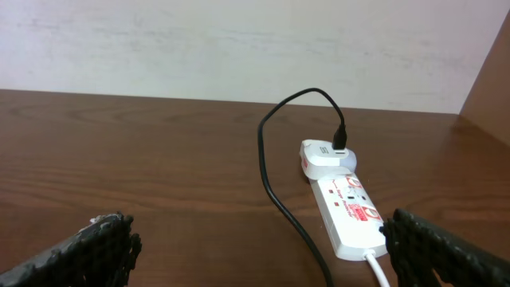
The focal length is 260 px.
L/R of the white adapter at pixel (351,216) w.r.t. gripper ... Right
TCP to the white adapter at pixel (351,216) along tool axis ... 6.4in
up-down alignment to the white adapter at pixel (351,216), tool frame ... Down: 5.1in
